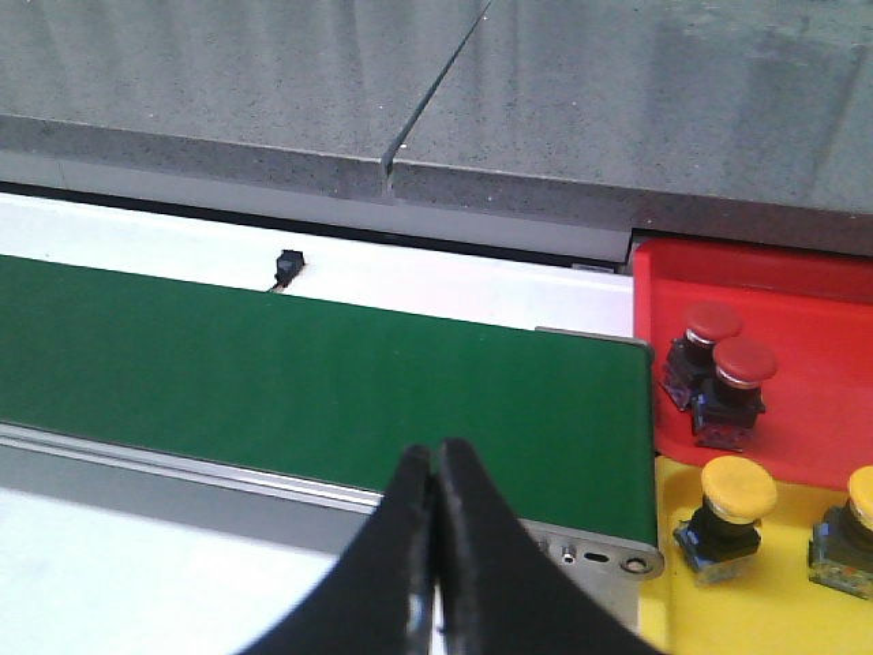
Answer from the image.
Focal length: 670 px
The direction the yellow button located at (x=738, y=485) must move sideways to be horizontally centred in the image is left.
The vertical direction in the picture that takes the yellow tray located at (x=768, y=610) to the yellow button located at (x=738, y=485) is up.
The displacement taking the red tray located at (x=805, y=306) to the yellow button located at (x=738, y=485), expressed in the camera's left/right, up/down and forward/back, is 161 mm to the left, 95 mm down and 229 mm back.
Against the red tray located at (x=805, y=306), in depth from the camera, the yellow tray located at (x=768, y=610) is closer.
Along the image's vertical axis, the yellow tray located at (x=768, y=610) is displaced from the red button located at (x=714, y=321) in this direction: down.
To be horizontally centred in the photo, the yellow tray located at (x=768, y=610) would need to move left.
